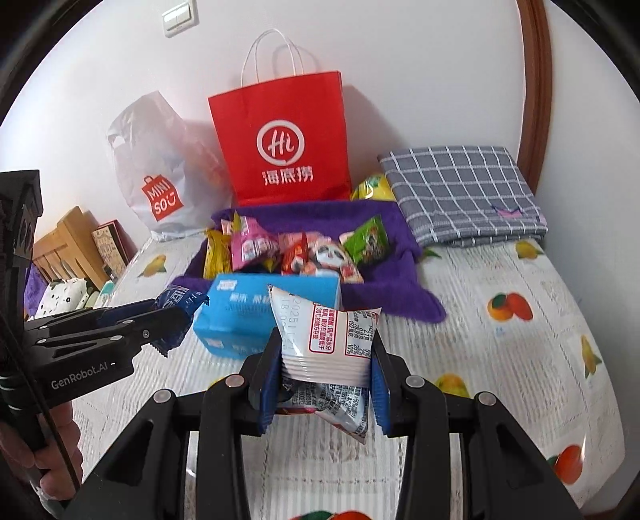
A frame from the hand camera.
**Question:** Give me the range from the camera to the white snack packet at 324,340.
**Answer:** About 102 mm

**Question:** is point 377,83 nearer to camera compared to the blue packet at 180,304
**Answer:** No

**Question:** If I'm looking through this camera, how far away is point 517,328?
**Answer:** About 243 mm

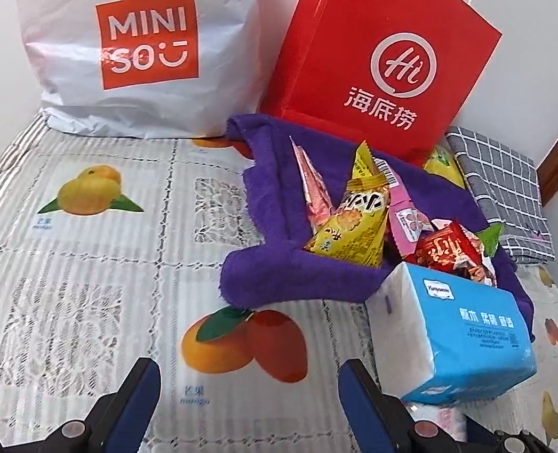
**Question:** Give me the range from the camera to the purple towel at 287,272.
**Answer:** About 210 mm

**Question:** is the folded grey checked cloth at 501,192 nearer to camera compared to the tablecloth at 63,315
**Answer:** No

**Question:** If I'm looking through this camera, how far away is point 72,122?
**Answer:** About 280 mm

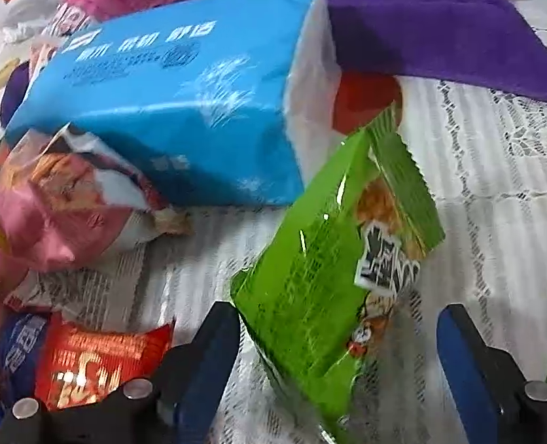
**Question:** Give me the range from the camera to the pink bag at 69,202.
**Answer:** About 117 mm

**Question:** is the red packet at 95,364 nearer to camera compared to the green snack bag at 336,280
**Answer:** No

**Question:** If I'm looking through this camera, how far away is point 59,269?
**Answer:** About 139 mm

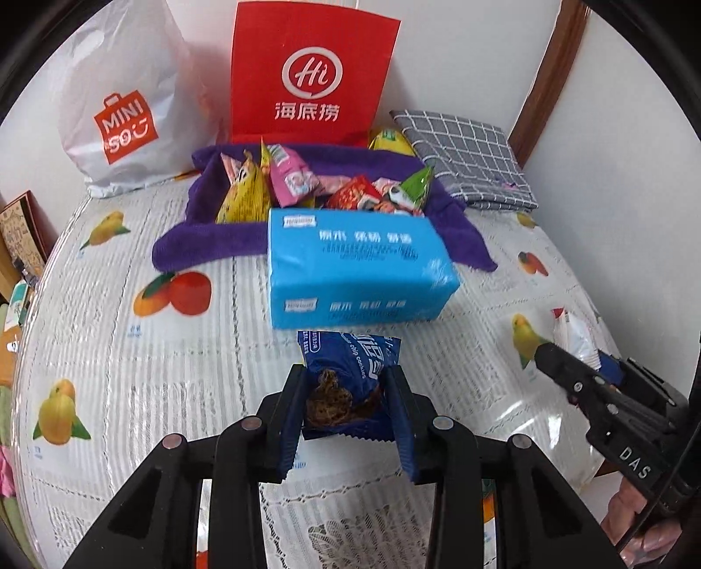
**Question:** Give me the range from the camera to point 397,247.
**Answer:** About 210 mm

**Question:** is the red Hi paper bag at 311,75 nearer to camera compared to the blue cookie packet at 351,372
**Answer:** No

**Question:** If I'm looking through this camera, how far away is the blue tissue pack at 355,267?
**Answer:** About 190 mm

